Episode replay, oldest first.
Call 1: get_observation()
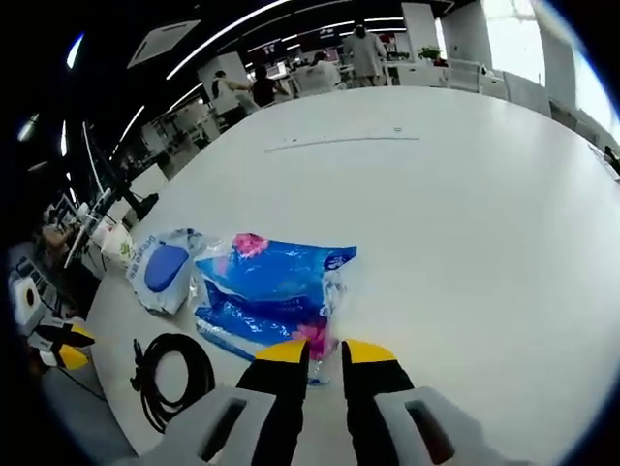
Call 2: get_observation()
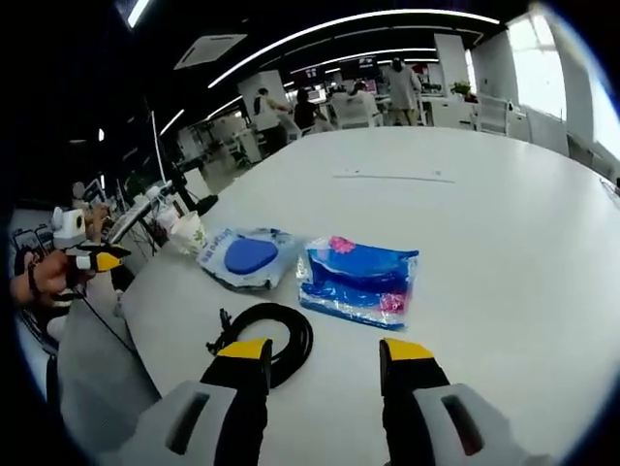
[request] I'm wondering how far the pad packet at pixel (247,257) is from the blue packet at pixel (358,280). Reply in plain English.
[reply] Straight line: 187 mm.
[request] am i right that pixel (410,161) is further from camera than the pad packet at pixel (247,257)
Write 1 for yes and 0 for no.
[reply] 1
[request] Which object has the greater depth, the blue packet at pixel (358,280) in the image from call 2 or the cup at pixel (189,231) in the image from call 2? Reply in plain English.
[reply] The cup sits farther back.
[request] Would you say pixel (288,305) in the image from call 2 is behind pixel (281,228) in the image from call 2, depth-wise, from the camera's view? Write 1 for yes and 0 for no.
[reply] 0
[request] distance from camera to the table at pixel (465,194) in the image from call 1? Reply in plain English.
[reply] The depth is 176 mm.
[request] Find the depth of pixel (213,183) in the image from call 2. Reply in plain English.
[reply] About 3583 mm.
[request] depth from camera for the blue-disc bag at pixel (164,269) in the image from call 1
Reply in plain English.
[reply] About 212 mm from the camera.
